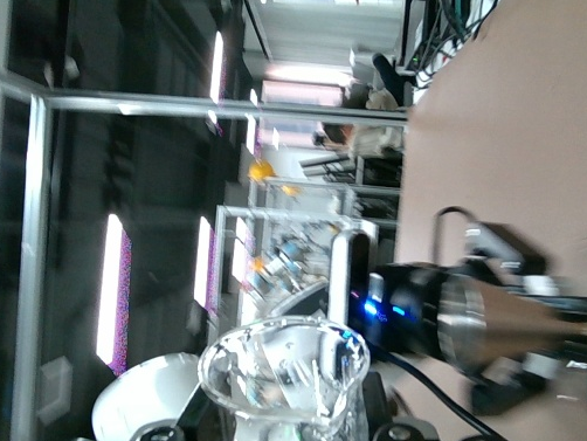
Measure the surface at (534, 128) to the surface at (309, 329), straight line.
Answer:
17in
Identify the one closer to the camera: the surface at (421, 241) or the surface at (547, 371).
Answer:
the surface at (547, 371)
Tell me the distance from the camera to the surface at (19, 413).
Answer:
58in
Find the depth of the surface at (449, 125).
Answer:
34in
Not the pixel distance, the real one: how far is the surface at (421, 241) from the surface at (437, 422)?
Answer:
16in
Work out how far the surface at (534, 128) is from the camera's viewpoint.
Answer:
19in
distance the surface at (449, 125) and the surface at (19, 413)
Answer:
60in
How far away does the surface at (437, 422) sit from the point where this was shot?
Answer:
30in
